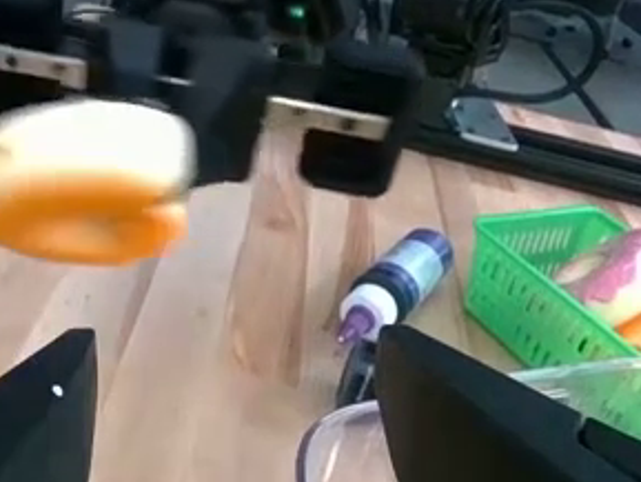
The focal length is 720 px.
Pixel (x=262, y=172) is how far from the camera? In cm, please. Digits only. 54.4
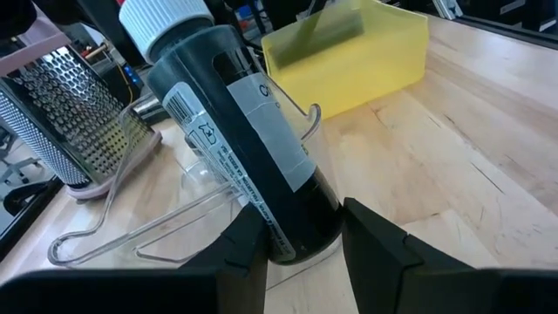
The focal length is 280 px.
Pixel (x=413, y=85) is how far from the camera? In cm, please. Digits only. 33.0
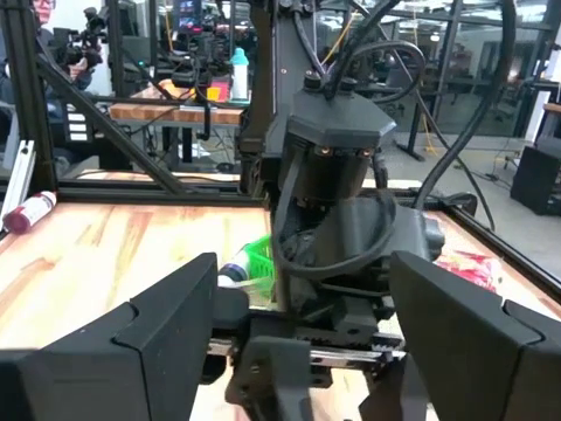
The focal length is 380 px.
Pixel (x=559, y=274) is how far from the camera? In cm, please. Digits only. 222.2
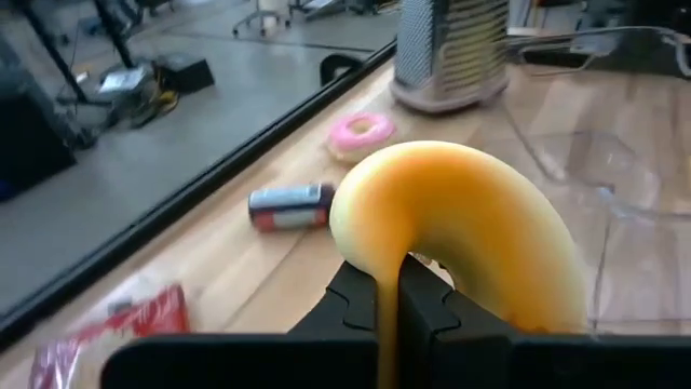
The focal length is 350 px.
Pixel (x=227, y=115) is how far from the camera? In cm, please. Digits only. 252.2
